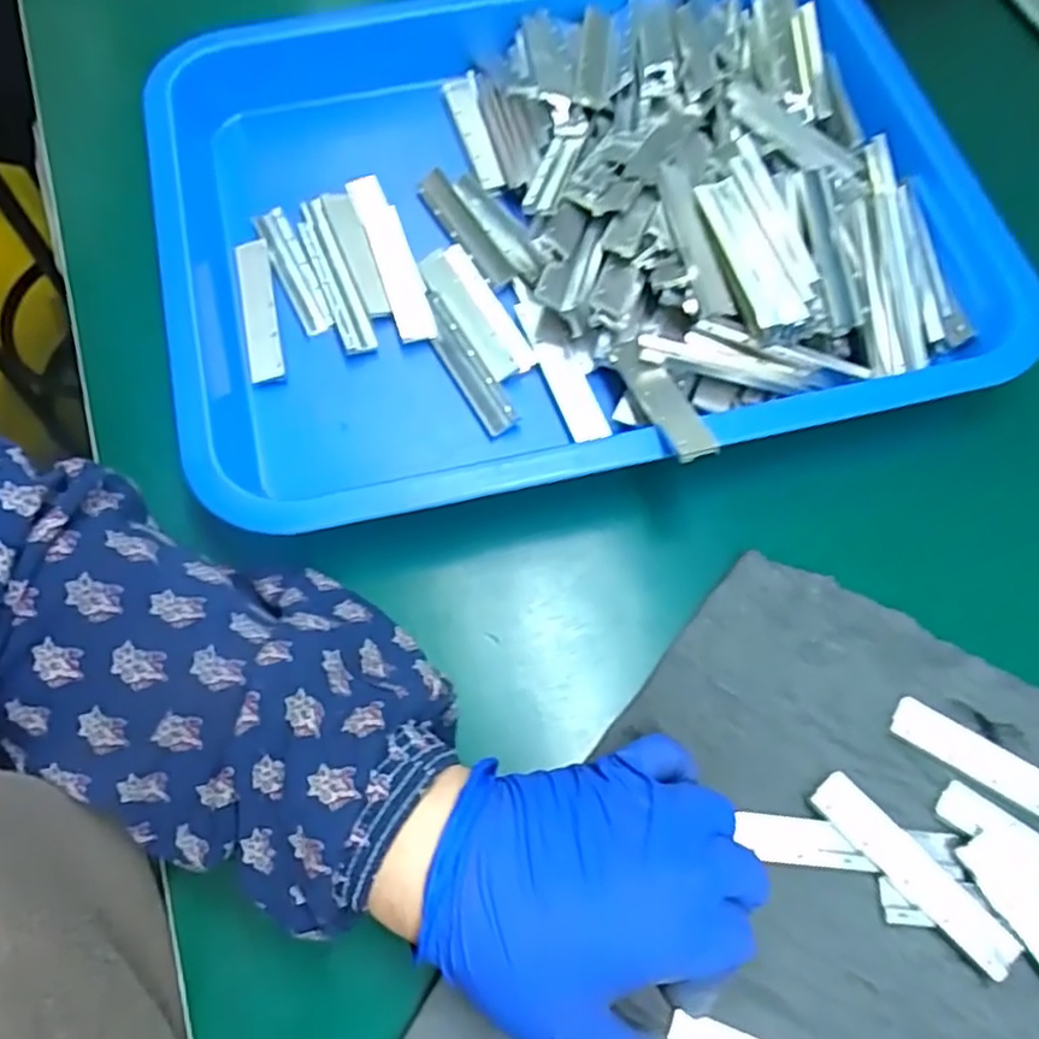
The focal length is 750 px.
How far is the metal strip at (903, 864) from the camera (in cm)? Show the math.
Endpoints: (821, 782), (1010, 966)
Actual size ≈ 9.7 cm
Size in pixels = √((1010 - 821)² + (966 - 782)²) = 264 px
Depth = focal length · actual size / size in pixels = 750 · 9.7 / 264 = 27.6 cm
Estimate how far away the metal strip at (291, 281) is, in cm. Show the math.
Endpoints: (267, 213), (321, 333)
Actual size ≈ 6.7 cm
Size in pixels = √((321 - 267)² + (333 - 213)²) = 132 px
Depth = focal length · actual size / size in pixels = 750 · 6.7 / 132 = 38.1 cm
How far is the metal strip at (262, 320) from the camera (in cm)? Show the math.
Endpoints: (250, 241), (268, 383)
Actual size ≈ 7.1 cm
Size in pixels = √((268 - 250)² + (383 - 241)²) = 143 px
Depth = focal length · actual size / size in pixels = 750 · 7.1 / 143 = 37.2 cm
